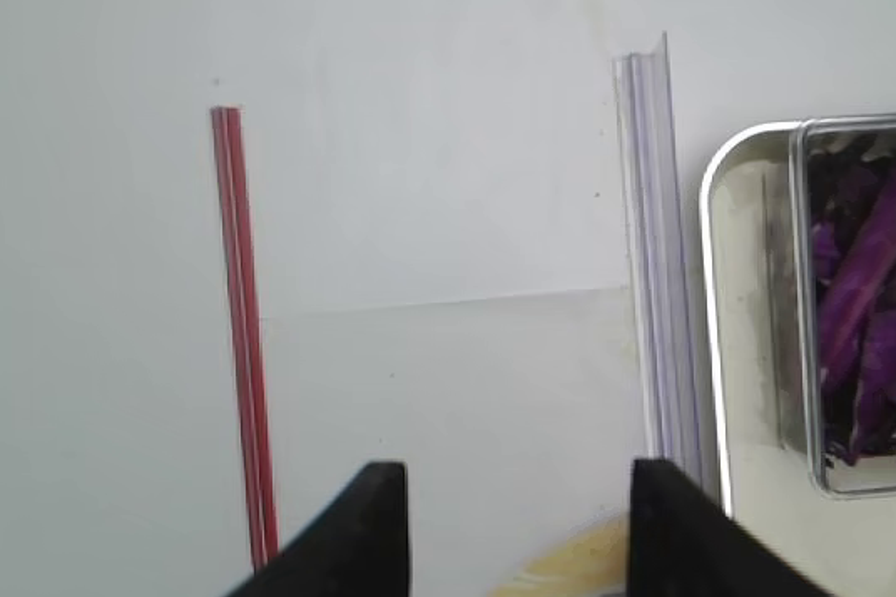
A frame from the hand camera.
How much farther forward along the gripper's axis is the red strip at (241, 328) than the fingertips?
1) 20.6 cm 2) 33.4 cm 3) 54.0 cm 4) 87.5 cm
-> 1
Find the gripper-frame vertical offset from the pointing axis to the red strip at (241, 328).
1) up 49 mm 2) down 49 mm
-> 2
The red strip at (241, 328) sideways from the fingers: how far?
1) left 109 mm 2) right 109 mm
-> 1
